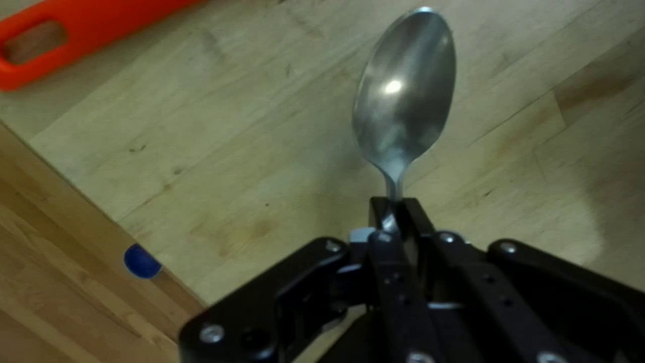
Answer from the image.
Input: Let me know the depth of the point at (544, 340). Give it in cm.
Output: It's roughly 7.4 cm from the lens.
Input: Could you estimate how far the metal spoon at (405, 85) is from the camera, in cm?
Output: The camera is 15.0 cm from the metal spoon at (405, 85).
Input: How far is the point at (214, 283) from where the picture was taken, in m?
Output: About 0.189 m from the camera.
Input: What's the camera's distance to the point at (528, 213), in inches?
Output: Its depth is about 8.0 in.
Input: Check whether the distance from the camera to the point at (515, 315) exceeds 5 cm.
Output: yes
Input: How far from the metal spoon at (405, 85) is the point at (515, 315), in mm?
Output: Close to 97 mm.
